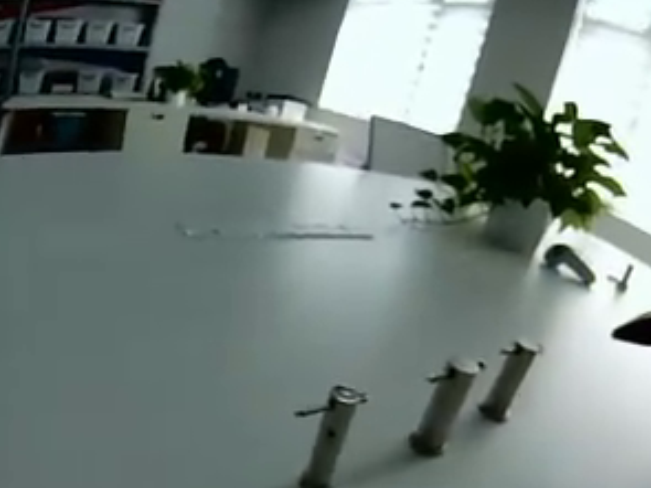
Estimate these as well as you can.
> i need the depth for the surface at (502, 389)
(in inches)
12.6 in
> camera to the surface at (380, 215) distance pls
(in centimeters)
89.5 cm
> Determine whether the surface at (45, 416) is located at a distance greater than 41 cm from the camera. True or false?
false
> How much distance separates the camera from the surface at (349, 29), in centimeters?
425.2 cm
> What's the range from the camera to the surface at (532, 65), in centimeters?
263.5 cm
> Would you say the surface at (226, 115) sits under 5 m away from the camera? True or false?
true
